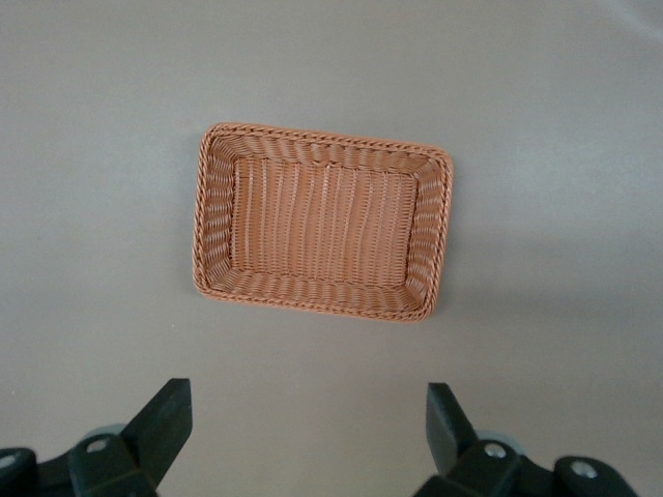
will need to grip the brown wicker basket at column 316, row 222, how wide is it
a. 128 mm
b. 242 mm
b. 242 mm
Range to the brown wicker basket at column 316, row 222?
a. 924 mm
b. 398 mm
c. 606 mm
c. 606 mm
